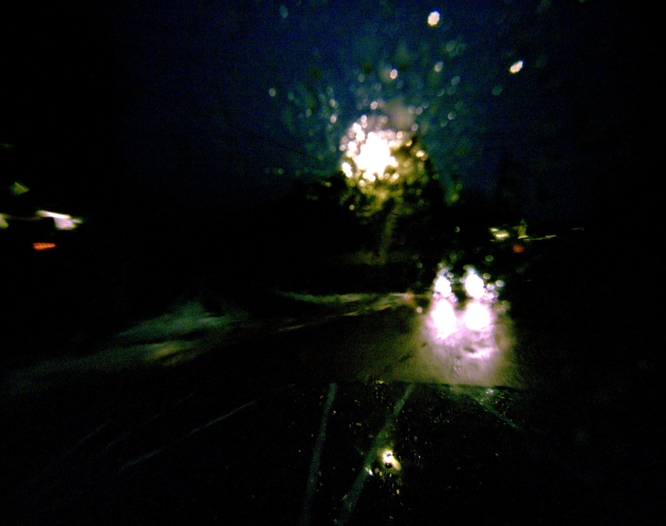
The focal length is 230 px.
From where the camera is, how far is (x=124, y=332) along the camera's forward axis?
5.38 metres

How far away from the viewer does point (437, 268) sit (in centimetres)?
1641

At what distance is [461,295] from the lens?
10.7m

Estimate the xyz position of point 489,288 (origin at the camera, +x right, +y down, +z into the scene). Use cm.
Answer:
(696, 102, 1046)

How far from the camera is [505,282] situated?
16750 mm

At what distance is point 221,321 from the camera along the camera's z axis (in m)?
7.60

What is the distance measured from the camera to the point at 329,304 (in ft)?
31.7

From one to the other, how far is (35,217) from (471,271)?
1608 cm

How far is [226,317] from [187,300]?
16.0ft

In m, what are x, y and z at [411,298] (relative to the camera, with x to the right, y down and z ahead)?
(3.24, 1.37, 9.82)

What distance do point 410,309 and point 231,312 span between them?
6.86 m

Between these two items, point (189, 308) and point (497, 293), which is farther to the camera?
point (497, 293)

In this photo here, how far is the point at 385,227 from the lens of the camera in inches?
490

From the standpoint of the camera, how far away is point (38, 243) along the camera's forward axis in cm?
477

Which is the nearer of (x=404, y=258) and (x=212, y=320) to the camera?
(x=212, y=320)

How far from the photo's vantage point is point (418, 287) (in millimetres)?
14656

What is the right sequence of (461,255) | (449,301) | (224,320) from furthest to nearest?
(461,255) → (449,301) → (224,320)

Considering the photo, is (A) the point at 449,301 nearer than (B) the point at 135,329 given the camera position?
No

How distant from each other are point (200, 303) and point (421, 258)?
1279cm

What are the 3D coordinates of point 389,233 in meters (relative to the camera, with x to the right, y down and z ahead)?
(3.03, -1.75, 12.74)

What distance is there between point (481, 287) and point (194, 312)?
11.7m

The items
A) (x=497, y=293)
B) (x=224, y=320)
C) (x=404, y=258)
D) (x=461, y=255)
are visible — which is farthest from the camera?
(x=461, y=255)

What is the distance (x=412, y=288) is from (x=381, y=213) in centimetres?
549
